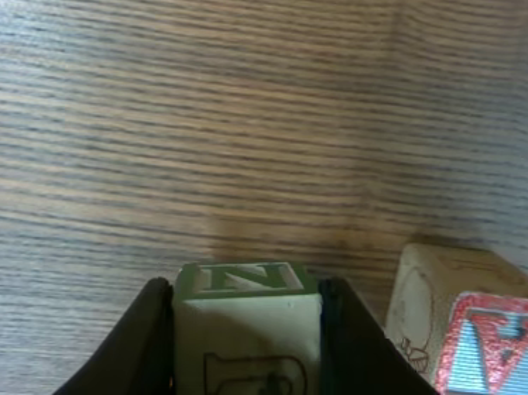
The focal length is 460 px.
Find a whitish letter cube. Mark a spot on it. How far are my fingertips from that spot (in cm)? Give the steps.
Where the fingertips would meet: at (245, 304), depth ≈ 9.5 cm
Whitish letter cube: at (246, 304), depth ≈ 8.7 cm
Ahead = object depth - fingertip depth = 8.7 - 9.5 = -0.8 cm
Right of the fingertips ≈ 0.0 cm
Down from the fingertips ≈ -0.3 cm
Distance = √(ahead² + right² + down²) = √((-0.8)² + 0.0² + (-0.3)²) = 0.9 cm
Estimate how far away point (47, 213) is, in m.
0.128
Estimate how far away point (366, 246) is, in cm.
13.3
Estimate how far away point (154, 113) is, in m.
0.125
